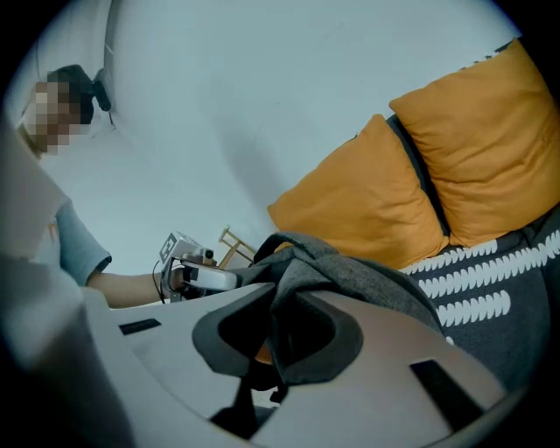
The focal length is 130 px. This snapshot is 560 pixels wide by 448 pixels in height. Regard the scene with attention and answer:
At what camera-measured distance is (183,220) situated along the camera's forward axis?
1009 millimetres

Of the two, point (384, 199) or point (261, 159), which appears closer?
point (384, 199)

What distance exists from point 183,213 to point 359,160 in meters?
1.285

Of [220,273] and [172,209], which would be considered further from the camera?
[172,209]

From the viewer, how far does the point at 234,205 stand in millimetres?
933

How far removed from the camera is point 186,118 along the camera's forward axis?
0.529 m

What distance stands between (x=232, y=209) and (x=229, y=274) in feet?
2.849

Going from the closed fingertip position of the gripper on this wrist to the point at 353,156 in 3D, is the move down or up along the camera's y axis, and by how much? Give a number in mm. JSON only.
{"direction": "up", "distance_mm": 209}

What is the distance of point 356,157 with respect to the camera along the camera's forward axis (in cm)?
27.6

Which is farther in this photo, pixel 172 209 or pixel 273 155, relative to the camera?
pixel 172 209

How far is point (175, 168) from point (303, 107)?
3.201ft

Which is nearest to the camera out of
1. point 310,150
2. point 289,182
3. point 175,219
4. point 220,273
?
point 220,273

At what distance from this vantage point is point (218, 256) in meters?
1.083

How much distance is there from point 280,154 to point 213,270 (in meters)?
0.540

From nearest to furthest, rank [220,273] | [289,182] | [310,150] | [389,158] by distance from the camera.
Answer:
[220,273]
[389,158]
[310,150]
[289,182]

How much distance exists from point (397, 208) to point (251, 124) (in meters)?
0.608

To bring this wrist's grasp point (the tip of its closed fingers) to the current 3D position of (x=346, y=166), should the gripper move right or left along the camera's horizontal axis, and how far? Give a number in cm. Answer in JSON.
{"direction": "right", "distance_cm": 17.8}

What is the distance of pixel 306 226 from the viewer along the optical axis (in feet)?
1.448

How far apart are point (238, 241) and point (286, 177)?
1.836 feet

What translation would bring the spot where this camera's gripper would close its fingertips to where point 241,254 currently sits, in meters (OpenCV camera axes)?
(-0.340, 0.268, 1.084)

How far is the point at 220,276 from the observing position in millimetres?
171

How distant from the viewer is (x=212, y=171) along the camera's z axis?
753 mm

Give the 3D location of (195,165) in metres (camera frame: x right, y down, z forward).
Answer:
(-0.547, -0.358, 0.761)

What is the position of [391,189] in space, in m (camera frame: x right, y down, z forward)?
(0.257, -0.069, 0.244)

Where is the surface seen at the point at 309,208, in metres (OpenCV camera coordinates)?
(0.099, -0.036, 0.417)

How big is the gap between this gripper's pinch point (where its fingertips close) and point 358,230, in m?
0.311

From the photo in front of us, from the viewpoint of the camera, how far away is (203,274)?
175 millimetres
